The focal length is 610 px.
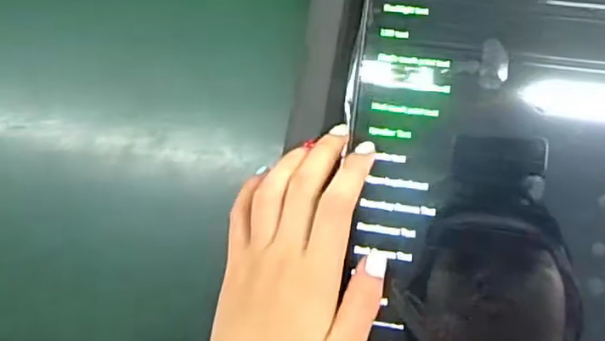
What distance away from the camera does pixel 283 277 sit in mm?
302

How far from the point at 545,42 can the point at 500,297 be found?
0.458 ft

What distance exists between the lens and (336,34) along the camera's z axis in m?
0.341

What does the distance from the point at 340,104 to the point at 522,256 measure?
129 mm

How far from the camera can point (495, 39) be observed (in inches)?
12.70

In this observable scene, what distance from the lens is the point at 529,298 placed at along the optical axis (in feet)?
1.048

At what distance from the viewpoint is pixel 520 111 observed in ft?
1.047

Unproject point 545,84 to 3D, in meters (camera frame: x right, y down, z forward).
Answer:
(0.130, -0.046, 0.316)

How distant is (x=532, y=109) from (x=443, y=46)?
0.059m

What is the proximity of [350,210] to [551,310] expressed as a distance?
0.124 meters

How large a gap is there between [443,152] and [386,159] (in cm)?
3.2

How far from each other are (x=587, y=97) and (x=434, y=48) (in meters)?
0.085

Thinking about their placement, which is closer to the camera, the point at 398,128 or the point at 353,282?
the point at 353,282

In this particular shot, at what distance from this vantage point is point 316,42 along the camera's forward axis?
1.128 ft

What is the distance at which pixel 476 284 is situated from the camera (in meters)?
0.327

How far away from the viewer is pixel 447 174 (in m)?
0.327

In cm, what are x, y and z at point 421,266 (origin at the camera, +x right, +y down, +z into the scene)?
(6.6, 5.3, 33.1)

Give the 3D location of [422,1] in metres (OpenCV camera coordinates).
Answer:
(0.065, -0.091, 0.328)

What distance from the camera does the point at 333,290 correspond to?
297 mm
